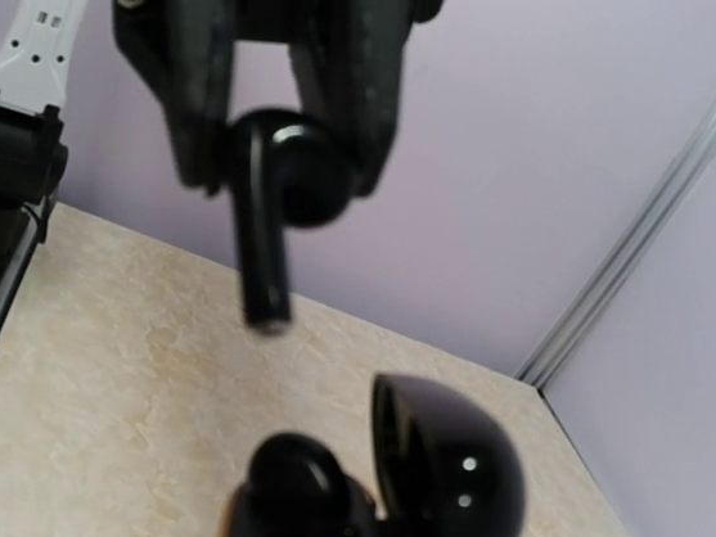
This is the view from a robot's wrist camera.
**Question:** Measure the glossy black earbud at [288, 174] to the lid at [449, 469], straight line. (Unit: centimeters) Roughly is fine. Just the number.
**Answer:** 4

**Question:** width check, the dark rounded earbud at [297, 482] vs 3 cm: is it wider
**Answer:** No

